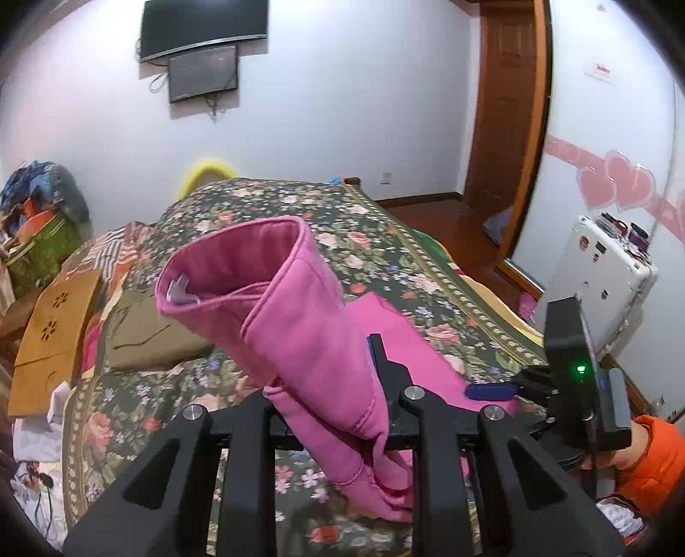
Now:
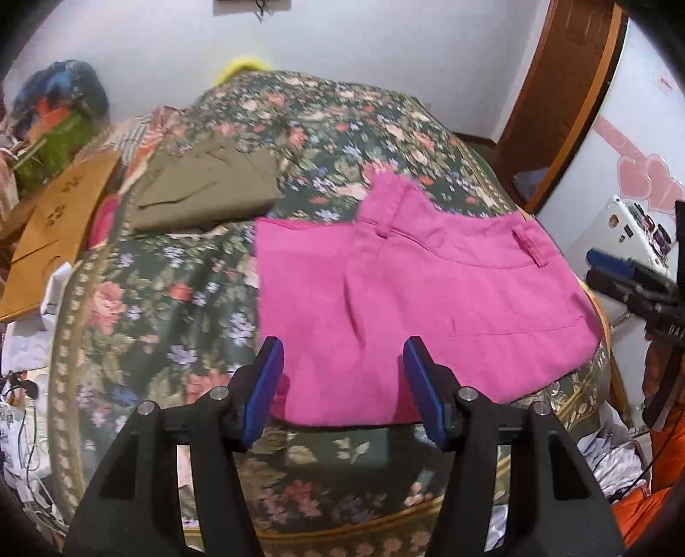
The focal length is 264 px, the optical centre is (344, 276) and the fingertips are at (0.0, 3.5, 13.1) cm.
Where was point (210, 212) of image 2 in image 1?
[168, 353]
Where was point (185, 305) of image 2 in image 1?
[155, 434]
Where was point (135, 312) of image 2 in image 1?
[120, 438]
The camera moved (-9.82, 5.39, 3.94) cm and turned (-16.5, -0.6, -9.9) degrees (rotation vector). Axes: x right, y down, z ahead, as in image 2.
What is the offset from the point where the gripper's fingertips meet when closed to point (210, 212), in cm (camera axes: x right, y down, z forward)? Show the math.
Match in image 1: (168, 353)
Lens distortion: too large to triangulate
Estimated depth: about 28.0 cm
Right of the camera: about -16.0 cm
Down from the camera: about -7.6 cm
Offset = (right, down, depth) - fingertips = (-16.0, -7.6, 28.0) - (0.0, 3.5, 13.1) = (-16.0, -11.1, 14.9) cm
Between the fingers? no
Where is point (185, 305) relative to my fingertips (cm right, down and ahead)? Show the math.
Match in image 1: (155, 434)
Lens distortion: too large to triangulate
Estimated depth: about 21.5 cm
Right of the camera: about -14.9 cm
Down from the camera: about 2.7 cm
Offset = (right, down, depth) - fingertips = (-14.9, 2.7, 21.5) - (0.0, 3.5, 13.1) = (-14.9, -0.8, 8.4) cm
Between the fingers? no
